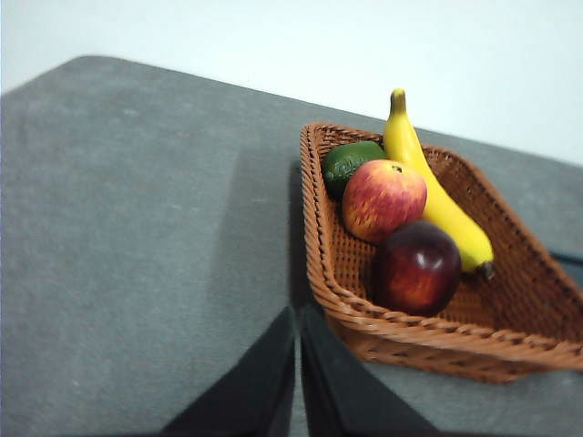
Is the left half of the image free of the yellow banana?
Yes
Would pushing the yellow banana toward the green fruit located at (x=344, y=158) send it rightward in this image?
No
